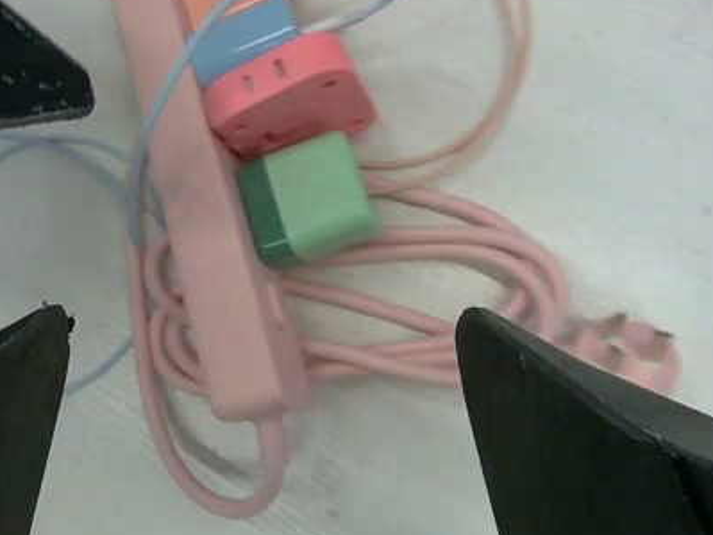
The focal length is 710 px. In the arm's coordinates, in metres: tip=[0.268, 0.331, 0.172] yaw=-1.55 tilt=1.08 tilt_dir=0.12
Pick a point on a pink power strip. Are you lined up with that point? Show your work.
Pink power strip: pixel (251, 360)
Where the gripper would land if lowered straight down: (327, 351)
Offset right in the image ≈ -0.021 m
Offset up in the image ≈ -0.006 m
Image right, in the arm's axes = (cos(yaw), sin(yaw)) = (cos(-1.55), sin(-1.55)) = (0.021, -1.000)
Image up, in the arm's axes = (-sin(yaw), cos(yaw)) = (1.000, 0.021)
Move = offset right * image right + offset up * image up = -0.021 * (0.021, -1.000) + (-0.006) * (1.000, 0.021) = (-0.006, 0.021) m
Goal = tip + move = (0.268, 0.331) + (-0.006, 0.021) = (0.262, 0.352) m
Distance to move = sqrt((-0.006)^2 + 0.021^2) = 0.022 m
Lined up (within 0.02 m)? 0.022 >= 0.02, so no
